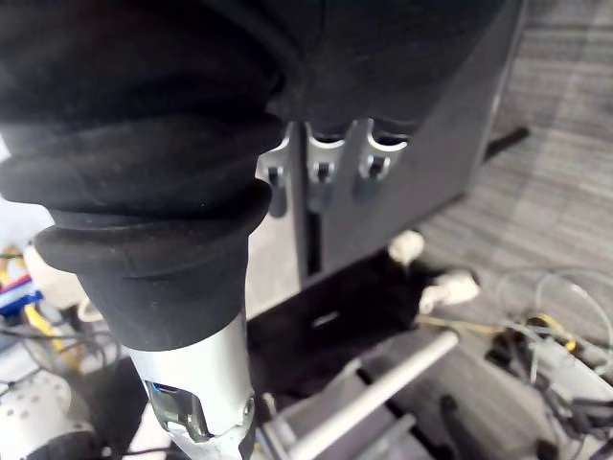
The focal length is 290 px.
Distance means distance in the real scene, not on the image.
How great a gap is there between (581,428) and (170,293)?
1.12 metres

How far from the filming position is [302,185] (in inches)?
12.16

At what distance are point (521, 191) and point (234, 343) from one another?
0.77 meters

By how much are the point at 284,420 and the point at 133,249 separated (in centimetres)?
99.6

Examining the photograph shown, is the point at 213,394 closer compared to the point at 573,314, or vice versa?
the point at 213,394

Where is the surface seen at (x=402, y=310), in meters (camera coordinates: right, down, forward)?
(0.312, 0.209, 0.881)

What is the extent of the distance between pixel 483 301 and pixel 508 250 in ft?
0.66

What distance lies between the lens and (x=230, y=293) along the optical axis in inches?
2.80

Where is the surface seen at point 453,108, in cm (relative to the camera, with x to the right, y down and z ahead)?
(20.9, -18.1, 39.4)

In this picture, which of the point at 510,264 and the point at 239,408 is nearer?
the point at 239,408

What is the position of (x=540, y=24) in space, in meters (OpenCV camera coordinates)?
(0.423, -0.382, 0.495)

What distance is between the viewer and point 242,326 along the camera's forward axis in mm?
80

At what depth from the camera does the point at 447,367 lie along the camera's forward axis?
3.624 ft

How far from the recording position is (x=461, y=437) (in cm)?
109.9

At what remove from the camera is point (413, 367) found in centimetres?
95.3

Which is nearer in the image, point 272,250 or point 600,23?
point 272,250

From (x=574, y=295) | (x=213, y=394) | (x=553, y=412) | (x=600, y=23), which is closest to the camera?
(x=213, y=394)

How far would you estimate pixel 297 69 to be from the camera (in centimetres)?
6.2

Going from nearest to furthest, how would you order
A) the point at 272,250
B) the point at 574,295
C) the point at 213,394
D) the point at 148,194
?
the point at 148,194, the point at 213,394, the point at 272,250, the point at 574,295

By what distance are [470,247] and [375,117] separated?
0.86 metres

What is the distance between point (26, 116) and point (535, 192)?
0.80m

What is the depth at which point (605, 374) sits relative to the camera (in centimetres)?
64.4

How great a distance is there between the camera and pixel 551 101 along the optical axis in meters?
0.53
